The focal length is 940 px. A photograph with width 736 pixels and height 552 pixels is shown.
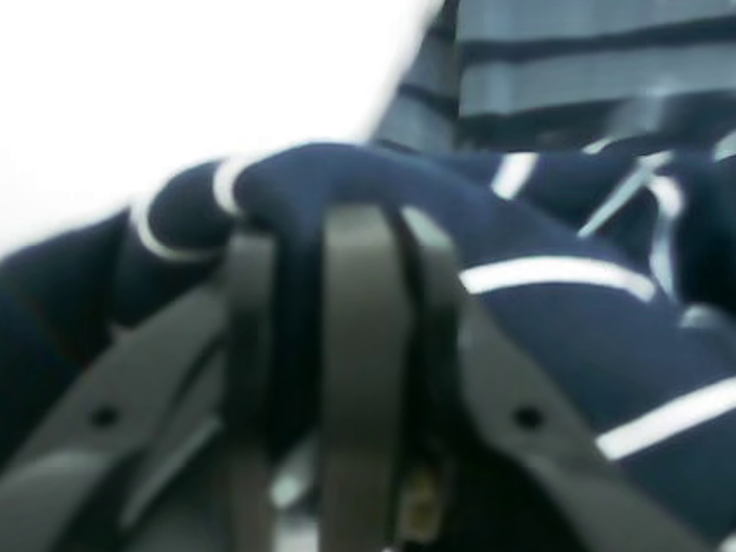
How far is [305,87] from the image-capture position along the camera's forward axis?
0.355 metres

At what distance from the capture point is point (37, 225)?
34.9 cm

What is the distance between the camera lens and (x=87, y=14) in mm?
391

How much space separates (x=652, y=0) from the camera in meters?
0.338

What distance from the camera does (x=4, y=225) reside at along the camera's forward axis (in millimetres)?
352

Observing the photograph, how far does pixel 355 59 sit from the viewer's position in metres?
0.356

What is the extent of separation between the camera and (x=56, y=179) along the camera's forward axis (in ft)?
1.172

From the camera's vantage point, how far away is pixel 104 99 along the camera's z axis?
0.370 meters
